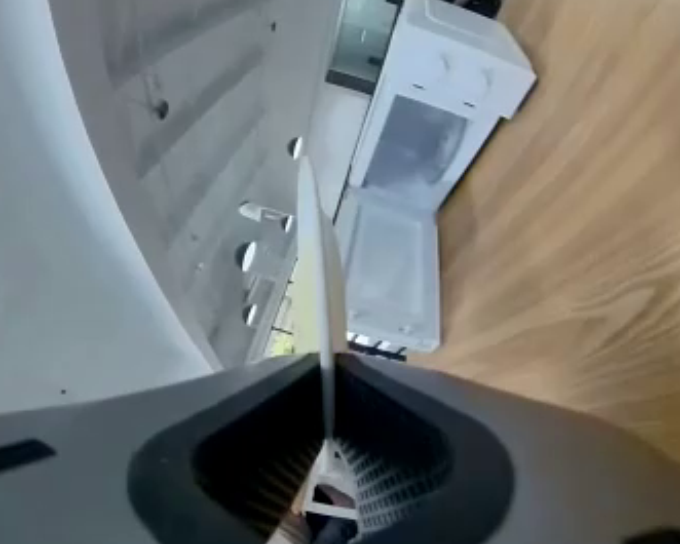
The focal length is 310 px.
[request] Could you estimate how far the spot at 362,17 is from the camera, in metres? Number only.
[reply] 4.561
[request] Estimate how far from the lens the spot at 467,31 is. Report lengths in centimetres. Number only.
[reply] 42.8
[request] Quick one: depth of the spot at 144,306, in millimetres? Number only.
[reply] 3046
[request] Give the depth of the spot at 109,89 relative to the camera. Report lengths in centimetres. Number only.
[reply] 100.9
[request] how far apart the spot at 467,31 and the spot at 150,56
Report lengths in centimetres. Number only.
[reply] 361.5
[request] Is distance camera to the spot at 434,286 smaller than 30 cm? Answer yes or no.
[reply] no
